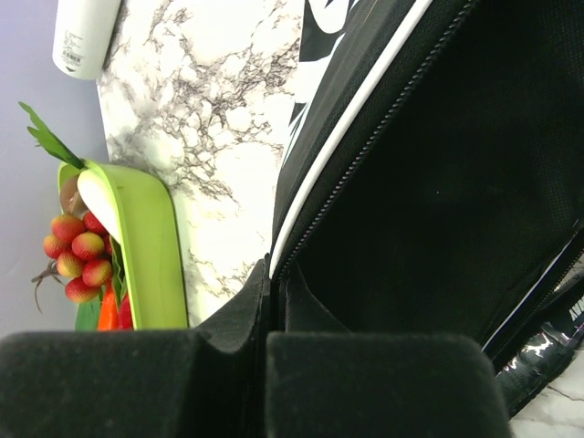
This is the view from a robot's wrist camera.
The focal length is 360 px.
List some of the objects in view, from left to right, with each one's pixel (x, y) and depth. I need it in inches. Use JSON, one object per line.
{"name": "red lychee bunch", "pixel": [79, 249], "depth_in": 18.4}
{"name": "white bottle", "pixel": [84, 28], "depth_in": 18.7}
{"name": "white radish", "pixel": [95, 193], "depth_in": 17.5}
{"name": "orange carrot", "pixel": [109, 318], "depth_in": 21.4}
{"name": "green plastic basket", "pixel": [144, 211], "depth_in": 16.9}

